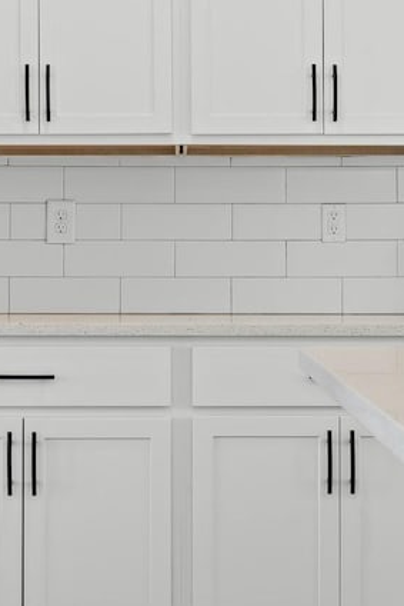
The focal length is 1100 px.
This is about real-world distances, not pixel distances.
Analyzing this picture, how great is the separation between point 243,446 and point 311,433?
18 centimetres

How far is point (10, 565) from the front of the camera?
279cm

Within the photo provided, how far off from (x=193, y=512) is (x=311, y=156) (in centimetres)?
117

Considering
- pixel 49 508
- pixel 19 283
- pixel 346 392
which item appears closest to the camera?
pixel 346 392

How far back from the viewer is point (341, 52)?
302 centimetres

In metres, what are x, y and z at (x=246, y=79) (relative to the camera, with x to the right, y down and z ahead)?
(0.12, -0.61, 3.01)

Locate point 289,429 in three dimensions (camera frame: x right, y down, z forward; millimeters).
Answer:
(221, 320, 2816)

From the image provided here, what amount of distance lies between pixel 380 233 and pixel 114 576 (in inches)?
52.1

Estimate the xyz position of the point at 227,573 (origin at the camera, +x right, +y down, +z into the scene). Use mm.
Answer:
(65, 685, 2821)

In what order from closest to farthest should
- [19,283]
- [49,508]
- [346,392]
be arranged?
[346,392]
[49,508]
[19,283]

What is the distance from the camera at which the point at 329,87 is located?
119 inches

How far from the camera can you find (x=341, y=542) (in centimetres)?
282

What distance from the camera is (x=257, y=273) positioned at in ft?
11.1

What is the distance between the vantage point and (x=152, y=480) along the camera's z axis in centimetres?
281

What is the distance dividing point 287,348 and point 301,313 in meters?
0.58

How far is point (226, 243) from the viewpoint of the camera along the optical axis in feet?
11.1

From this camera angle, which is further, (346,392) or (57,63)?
(57,63)

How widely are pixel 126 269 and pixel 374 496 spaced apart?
1.06 m

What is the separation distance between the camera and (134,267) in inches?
133

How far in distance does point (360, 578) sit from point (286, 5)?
1529 millimetres

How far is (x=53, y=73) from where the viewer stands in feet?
9.85

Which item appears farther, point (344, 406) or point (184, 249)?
point (184, 249)

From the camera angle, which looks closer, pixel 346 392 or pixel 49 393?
pixel 346 392
